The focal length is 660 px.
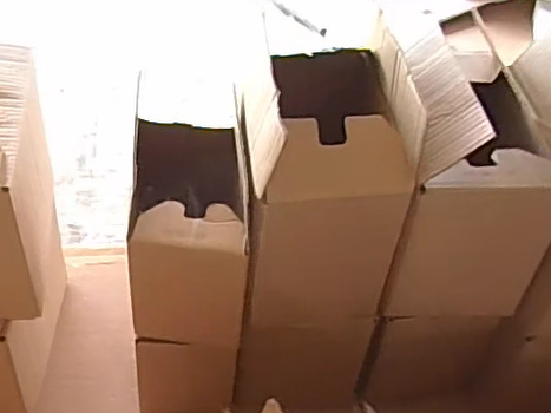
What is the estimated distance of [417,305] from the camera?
2.123 feet

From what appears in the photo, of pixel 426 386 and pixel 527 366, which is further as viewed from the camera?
pixel 426 386

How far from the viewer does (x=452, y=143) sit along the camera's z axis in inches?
21.93

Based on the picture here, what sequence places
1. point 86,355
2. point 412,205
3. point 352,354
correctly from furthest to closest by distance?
point 86,355 > point 352,354 > point 412,205

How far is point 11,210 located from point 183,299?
173 millimetres

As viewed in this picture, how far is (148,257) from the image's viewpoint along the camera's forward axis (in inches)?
22.47

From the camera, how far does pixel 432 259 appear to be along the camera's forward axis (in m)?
0.605

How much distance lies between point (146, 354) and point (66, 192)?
1988mm

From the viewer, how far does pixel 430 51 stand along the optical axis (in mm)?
654

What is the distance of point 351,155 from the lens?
563 mm

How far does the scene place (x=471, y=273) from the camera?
2.048 ft

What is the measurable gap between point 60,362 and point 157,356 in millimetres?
176

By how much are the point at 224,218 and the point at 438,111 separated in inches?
8.03

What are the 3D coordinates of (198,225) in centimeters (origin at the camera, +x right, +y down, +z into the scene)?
(-6.9, 1.9, 57.8)

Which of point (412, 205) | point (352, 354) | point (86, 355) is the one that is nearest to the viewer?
point (412, 205)

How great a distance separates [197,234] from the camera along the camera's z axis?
1.864ft

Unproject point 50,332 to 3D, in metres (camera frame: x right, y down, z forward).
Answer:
(-0.284, 0.158, 0.795)

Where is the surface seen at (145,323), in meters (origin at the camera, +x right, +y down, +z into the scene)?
(-0.128, 0.115, 0.628)

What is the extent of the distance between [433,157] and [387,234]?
3.12 inches

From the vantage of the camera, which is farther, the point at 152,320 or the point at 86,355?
the point at 86,355

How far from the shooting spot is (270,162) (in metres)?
0.517

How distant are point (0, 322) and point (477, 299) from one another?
459 millimetres

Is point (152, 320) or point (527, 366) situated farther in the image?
point (527, 366)
